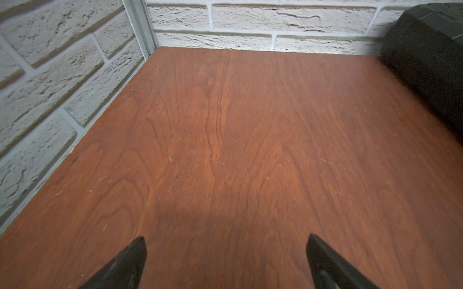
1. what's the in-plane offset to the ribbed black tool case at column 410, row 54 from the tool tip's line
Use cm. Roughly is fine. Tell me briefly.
Slide 29cm to the right and 10cm up.
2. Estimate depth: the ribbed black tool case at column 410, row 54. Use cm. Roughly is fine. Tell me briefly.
That's 26cm.
